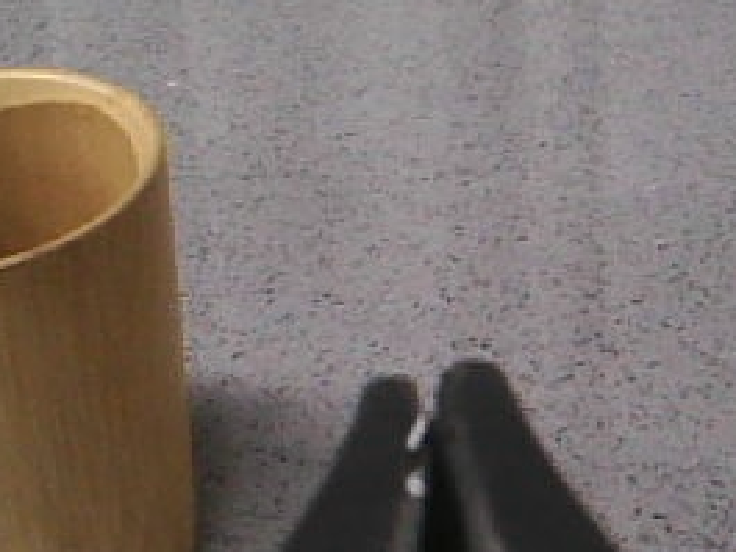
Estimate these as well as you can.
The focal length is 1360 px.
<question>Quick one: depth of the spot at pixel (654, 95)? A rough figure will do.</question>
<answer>Depth: 0.57 metres.</answer>
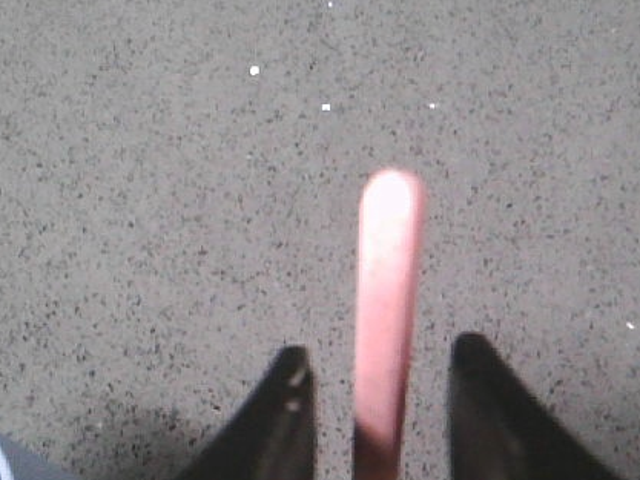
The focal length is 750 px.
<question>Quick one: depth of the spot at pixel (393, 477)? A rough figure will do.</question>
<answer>Depth: 0.12 metres.</answer>
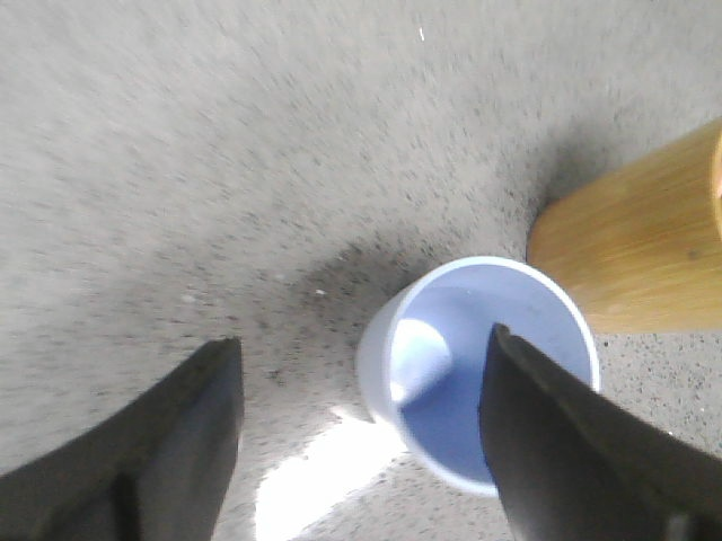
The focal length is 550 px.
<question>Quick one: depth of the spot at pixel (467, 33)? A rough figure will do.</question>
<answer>Depth: 0.33 metres.</answer>
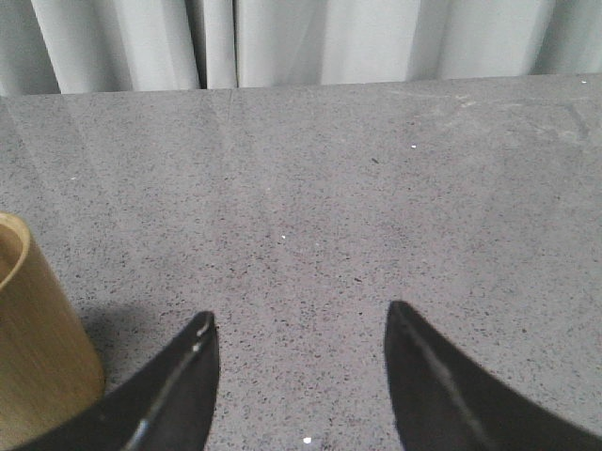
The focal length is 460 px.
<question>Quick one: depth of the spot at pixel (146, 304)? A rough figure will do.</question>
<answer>Depth: 0.36 metres.</answer>
